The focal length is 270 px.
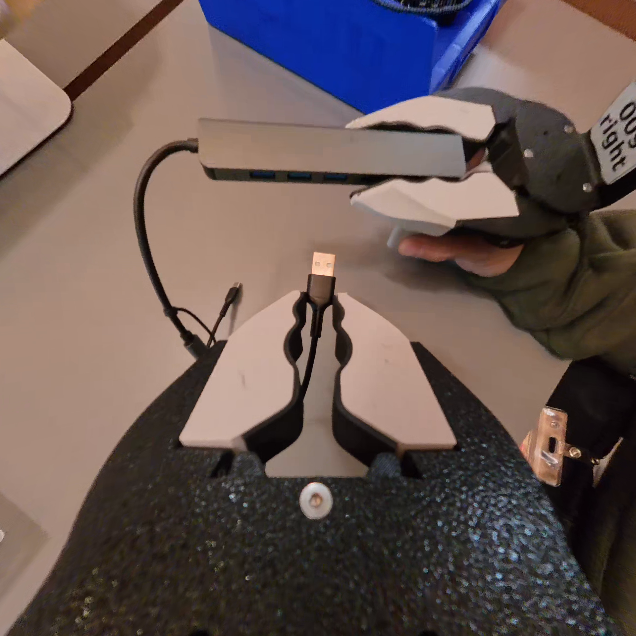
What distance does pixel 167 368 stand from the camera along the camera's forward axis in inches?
9.84

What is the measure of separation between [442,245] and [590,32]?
403mm

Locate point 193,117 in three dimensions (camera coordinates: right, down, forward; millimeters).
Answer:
(-138, -221, 294)

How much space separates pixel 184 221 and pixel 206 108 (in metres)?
0.136

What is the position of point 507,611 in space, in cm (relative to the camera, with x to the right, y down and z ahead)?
(2.7, 4.1, 3.8)

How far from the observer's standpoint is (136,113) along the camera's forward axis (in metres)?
0.294

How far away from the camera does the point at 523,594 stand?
3.9 centimetres

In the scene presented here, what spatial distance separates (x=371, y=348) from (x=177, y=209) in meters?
0.277

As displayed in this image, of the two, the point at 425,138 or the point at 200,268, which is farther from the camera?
the point at 200,268

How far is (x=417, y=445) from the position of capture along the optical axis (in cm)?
6.2

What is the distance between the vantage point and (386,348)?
0.298ft

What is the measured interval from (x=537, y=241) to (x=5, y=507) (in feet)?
1.582

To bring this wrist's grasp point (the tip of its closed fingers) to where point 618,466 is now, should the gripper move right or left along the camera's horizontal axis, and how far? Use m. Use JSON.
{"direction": "right", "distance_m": 0.281}

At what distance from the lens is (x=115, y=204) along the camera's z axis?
277 mm

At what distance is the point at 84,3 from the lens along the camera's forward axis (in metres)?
0.317

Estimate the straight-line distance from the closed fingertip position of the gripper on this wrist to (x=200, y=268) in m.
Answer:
0.174

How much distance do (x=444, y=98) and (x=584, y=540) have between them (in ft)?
1.188

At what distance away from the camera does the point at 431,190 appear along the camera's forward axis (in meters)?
0.139

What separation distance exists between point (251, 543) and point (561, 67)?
511 mm

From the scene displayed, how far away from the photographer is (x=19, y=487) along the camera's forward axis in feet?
0.758

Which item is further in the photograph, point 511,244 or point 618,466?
point 618,466

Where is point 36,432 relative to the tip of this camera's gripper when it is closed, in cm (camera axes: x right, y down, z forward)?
(-25.2, 11.3, 9.6)

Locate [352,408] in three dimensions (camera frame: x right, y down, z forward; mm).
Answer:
(9, 24, 70)

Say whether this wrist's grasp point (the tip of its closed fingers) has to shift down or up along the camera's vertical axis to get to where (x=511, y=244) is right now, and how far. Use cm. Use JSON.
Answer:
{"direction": "up", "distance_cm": 3.2}

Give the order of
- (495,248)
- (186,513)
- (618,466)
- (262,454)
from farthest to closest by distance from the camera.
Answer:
(618,466) > (495,248) > (262,454) > (186,513)

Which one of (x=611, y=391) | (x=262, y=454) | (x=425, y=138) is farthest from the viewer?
(x=611, y=391)

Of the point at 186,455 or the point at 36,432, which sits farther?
the point at 36,432
